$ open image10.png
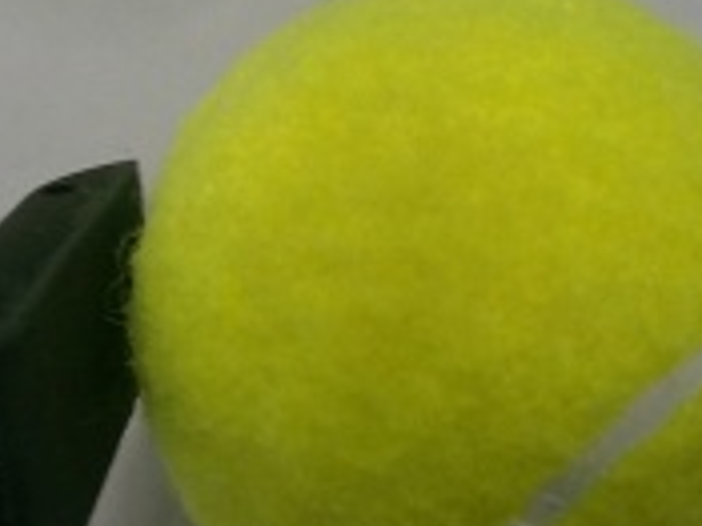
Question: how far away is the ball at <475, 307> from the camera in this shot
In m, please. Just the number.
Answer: 0.059

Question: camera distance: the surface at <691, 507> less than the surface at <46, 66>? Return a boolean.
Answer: True

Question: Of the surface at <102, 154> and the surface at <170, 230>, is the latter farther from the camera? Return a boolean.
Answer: False

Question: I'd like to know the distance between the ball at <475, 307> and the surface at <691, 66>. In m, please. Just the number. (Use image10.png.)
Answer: 0.026

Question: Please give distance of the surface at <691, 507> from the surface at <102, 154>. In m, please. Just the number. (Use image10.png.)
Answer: 0.098

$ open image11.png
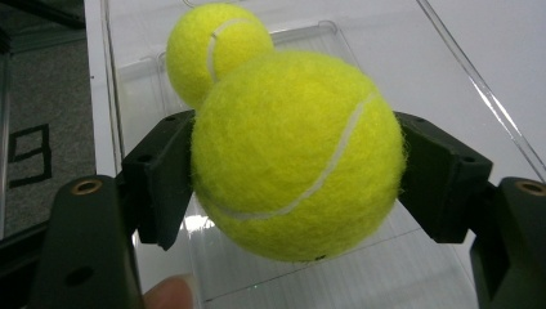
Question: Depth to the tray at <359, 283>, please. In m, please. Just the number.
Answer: 0.157

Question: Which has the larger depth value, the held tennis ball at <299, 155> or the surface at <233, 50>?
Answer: surface at <233, 50>

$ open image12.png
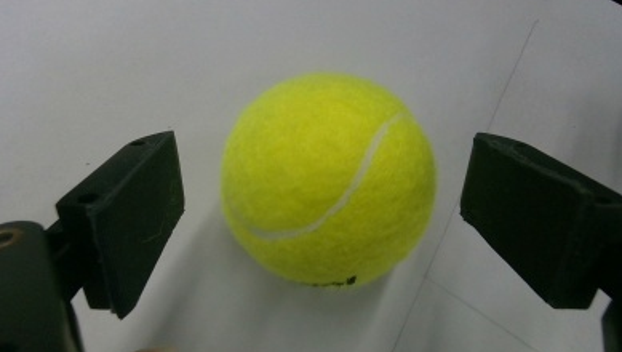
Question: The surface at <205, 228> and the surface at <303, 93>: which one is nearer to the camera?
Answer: surface at <303, 93>

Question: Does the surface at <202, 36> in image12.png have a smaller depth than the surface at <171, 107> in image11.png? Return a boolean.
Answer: True

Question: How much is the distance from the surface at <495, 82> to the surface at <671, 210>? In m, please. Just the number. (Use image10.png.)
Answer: 0.016

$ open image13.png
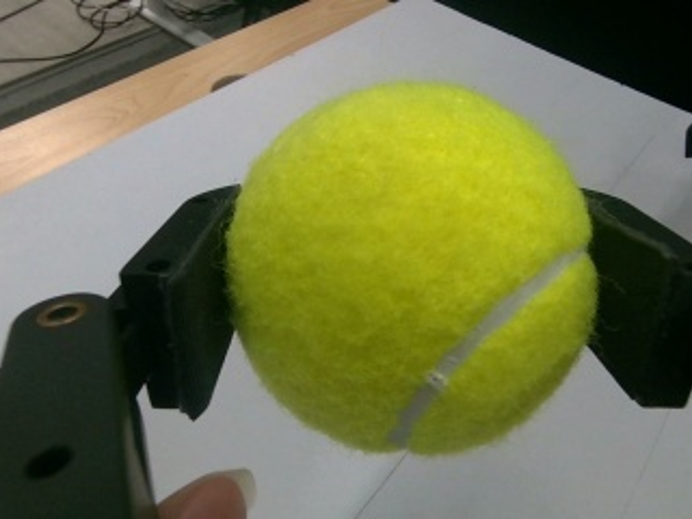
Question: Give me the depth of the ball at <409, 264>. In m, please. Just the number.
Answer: 0.070

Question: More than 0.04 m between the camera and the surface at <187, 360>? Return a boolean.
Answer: True

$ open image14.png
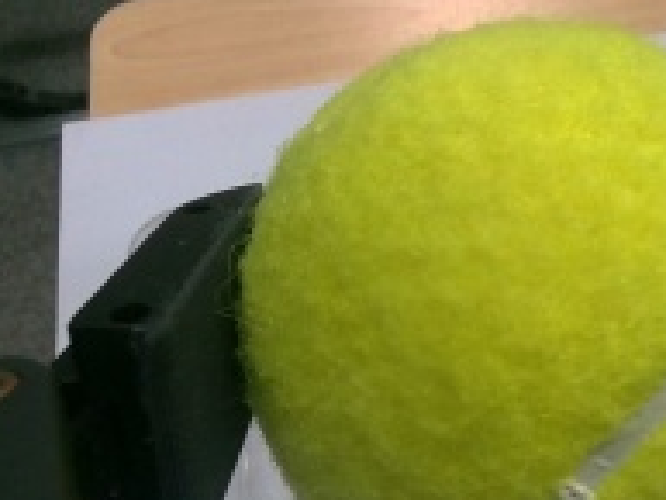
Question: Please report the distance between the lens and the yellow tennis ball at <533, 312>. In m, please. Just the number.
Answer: 0.067

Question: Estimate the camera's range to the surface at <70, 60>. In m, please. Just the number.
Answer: 1.384

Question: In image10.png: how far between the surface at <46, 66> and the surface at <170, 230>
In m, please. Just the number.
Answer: 0.079

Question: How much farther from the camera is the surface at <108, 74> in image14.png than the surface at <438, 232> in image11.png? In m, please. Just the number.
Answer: 0.273

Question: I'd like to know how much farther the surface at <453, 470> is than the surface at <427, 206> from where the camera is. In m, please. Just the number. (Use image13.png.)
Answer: 0.147

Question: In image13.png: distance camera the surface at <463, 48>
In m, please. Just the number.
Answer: 0.463

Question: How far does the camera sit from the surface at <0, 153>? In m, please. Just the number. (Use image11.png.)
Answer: 0.870

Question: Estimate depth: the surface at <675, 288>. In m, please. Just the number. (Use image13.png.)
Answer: 0.074

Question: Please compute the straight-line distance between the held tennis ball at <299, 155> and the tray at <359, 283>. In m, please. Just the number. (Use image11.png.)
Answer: 0.117

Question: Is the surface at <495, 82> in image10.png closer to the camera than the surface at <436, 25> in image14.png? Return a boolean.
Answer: True

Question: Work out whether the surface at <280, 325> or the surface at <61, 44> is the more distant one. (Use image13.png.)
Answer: surface at <61, 44>

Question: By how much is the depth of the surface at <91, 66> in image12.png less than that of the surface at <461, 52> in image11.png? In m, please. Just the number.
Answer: 0.083

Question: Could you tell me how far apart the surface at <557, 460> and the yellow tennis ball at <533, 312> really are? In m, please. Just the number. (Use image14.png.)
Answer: 0.015

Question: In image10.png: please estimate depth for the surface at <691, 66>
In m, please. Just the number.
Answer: 0.066

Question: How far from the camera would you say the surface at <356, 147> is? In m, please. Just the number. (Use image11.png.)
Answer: 0.076

